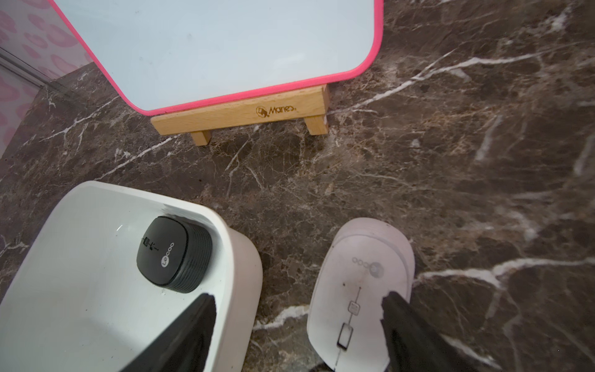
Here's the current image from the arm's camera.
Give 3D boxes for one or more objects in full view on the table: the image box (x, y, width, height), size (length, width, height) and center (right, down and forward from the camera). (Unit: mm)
1. wooden stand: [151, 85, 178, 61], [186, 23, 61], [-56, -57, 218] mm

